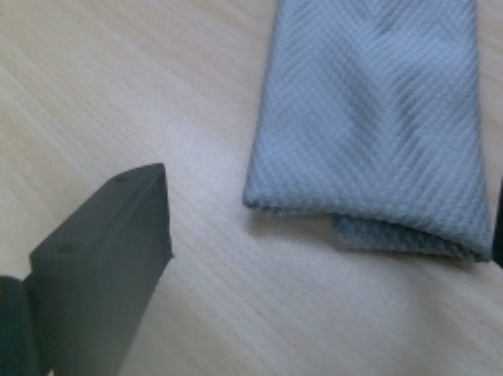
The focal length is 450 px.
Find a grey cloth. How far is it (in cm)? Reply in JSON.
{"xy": [367, 147], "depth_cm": 13.3}
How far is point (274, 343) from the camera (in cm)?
11.9
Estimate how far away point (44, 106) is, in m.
0.16
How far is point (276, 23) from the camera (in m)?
0.17
